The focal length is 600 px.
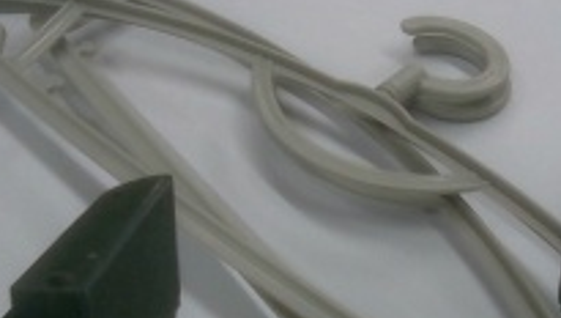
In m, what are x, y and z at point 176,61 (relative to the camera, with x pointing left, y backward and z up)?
(0.054, -0.317, 0.051)

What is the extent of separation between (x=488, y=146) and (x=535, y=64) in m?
0.074

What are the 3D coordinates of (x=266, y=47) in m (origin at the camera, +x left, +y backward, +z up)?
(0.006, -0.306, 0.056)

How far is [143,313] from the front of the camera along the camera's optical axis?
0.084 metres

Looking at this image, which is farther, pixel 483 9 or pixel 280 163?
pixel 483 9

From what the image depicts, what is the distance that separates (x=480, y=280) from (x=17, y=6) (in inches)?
10.49

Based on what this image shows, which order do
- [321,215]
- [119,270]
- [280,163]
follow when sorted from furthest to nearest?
[280,163], [321,215], [119,270]

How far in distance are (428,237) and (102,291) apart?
184mm

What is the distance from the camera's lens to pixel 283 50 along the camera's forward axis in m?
0.309

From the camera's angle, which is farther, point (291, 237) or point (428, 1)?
point (428, 1)

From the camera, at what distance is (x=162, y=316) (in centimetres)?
9.2

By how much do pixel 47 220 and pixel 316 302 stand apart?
11.7 centimetres

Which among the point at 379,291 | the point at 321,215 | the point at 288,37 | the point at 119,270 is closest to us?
the point at 119,270

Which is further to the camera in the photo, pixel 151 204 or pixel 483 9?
pixel 483 9

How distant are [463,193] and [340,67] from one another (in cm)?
10.5

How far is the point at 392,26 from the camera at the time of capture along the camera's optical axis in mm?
338

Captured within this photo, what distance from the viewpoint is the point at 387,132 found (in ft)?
0.884

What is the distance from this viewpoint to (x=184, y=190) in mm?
243

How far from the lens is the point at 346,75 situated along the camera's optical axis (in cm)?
30.8

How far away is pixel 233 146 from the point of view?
0.273 meters

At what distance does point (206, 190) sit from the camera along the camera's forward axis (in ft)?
0.828

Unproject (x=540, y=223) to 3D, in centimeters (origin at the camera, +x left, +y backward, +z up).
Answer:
(-10.7, -23.8, -2.6)

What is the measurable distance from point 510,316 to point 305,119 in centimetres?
12.8
